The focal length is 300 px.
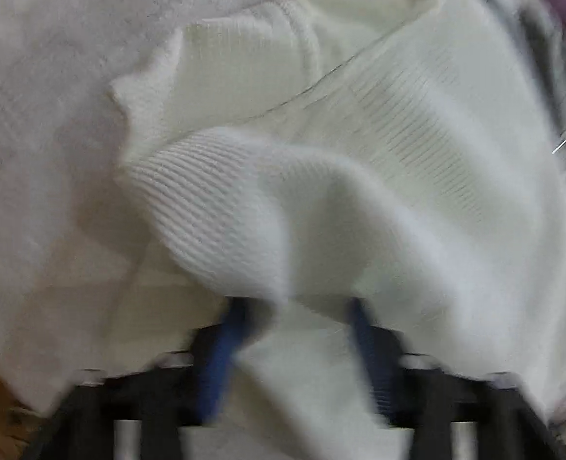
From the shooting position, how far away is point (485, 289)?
182 mm

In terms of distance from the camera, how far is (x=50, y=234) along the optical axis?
5.19 inches

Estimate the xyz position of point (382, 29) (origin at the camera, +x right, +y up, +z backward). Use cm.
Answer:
(5.6, 11.6, -13.8)

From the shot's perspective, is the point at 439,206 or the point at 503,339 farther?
the point at 503,339

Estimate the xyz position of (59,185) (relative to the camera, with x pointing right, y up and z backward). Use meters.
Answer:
(-0.124, 0.025, -0.131)

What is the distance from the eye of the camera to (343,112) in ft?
0.456

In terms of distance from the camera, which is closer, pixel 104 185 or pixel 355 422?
pixel 104 185

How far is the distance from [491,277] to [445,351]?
2.75 inches

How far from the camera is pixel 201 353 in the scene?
0.078 meters

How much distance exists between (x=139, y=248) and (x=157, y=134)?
61 mm

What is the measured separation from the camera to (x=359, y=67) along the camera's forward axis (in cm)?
13.6

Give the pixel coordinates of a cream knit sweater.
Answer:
(393, 149)

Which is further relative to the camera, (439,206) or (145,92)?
(439,206)

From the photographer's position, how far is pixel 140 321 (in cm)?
14.7

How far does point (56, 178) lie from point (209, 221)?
113mm

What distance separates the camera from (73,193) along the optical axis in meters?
0.134

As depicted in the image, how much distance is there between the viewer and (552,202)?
0.701ft

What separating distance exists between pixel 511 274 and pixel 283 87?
0.747ft
